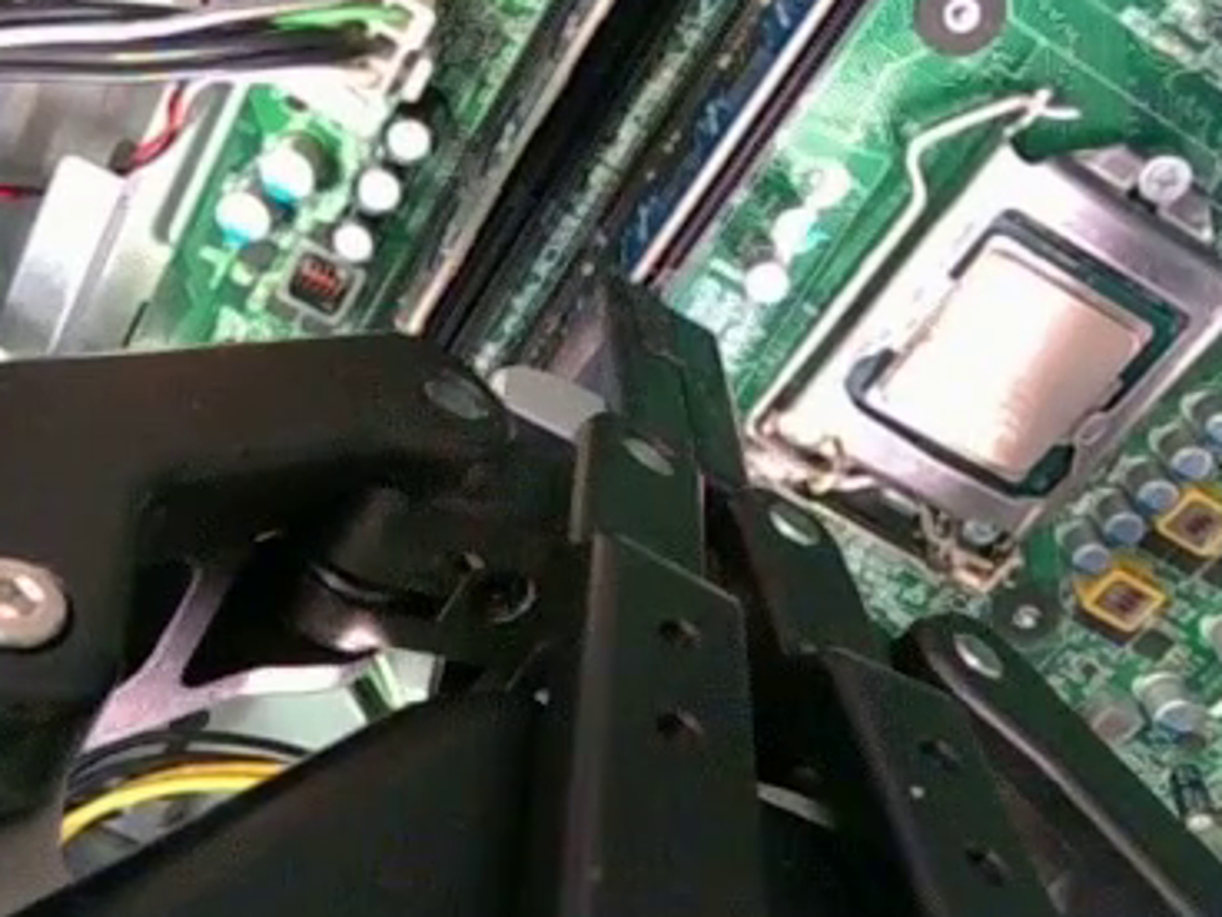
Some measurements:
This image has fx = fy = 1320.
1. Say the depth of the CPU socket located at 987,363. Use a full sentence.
From the lens, the CPU socket located at 987,363 is about 0.199 m away.
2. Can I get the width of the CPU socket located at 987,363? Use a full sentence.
The CPU socket located at 987,363 is roughly 0.065 m across.
